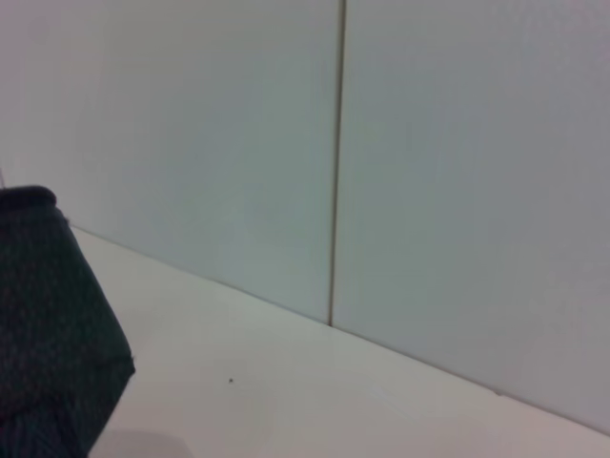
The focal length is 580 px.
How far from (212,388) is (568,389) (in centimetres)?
18.0

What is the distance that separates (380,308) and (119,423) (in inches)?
5.88

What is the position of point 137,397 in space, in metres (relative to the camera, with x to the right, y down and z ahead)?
(-0.093, 0.089, 0.310)

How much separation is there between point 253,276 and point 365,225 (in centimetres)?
10.4

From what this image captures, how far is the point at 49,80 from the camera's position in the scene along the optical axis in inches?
16.67

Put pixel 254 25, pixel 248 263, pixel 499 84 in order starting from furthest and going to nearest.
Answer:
pixel 248 263, pixel 254 25, pixel 499 84

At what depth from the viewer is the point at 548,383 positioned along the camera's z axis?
0.926 ft

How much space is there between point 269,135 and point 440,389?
168 mm

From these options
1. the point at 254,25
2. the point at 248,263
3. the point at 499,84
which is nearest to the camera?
the point at 499,84

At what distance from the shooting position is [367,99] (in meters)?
0.278

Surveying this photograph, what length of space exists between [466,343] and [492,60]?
143 mm

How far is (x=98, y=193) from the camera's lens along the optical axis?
44.6 cm

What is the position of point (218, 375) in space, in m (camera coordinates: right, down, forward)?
(-0.052, 0.081, 0.324)

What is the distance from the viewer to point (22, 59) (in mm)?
434

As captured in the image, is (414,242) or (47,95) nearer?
(414,242)

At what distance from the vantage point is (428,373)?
1.059 ft

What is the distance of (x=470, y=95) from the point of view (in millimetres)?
247

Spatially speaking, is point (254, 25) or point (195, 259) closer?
point (254, 25)

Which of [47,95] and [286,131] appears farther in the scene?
[47,95]

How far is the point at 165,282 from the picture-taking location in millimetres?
420

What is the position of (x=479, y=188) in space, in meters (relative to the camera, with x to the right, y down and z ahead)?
(0.076, -0.019, 0.262)

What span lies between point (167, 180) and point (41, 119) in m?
0.134

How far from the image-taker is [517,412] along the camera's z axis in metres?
0.295
